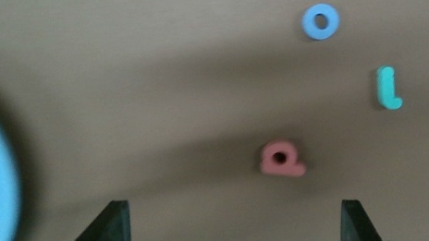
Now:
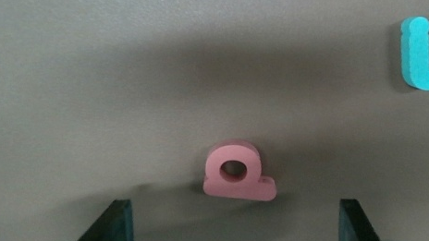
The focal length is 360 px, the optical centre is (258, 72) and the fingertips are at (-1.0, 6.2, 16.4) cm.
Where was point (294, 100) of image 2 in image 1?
[315, 114]
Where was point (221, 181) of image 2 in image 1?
[272, 164]
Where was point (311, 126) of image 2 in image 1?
[324, 130]
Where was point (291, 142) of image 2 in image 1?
[313, 140]
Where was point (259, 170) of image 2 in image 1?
[295, 158]
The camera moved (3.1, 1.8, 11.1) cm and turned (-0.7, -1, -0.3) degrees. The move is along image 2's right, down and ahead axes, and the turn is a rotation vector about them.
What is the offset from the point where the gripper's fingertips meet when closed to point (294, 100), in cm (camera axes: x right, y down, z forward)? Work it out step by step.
In image 1: (315, 114)
Lens distortion: small
Without the rotation = (315, 114) rotated by (0.7, 1, 0.3) degrees = (321, 110)
Disparity in x = 321 - 294 = 27 px
Pixels from centre = 321 - 258 = 63 px
Depth = (focal length · move right - pixels from centre · move ahead) / disparity = (360 · 3.1 - 63 · 11.1) / 27 = (1116 - 699.3) / 27 = 416.7 / 27 = 15.4 cm
Right of the camera = (x - centre x) · depth / focal length = (294 - 258) · 15.4 / 360 = 1.5 cm
Down from the camera = (y - centre y) · depth / focal length = (100 - 72) · 15.4 / 360 = 1.2 cm
From the fingertips = (right, down, depth) - fingertips = (1.5, 1.2, 15.4) - (-1.0, 6.2, 16.4) = (2.5, -5.0, -1.0) cm
Between the fingers? no
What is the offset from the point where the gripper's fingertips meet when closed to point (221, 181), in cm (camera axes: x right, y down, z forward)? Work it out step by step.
In image 1: (272, 164)
Lens distortion: small
Without the rotation = (272, 164) rotated by (0.7, 1, 0.3) degrees = (278, 159)
Disparity in x = 278 - 221 = 57 px
Pixels from centre = 278 - 258 = 20 px
Depth = (focal length · move right - pixels from centre · move ahead) / disparity = (360 · 3.1 - 20 · 11.1) / 57 = (1116 - 222) / 57 = 894 / 57 = 15.7 cm
Right of the camera = (x - centre x) · depth / focal length = (221 - 258) · 15.7 / 360 = -1.6 cm
Down from the camera = (y - centre y) · depth / focal length = (181 - 72) · 15.7 / 360 = 4.8 cm
From the fingertips = (right, down, depth) - fingertips = (-1.6, 4.8, 15.7) - (-1.0, 6.2, 16.4) = (-0.6, -1.4, -0.7) cm
Between the fingers? maybe
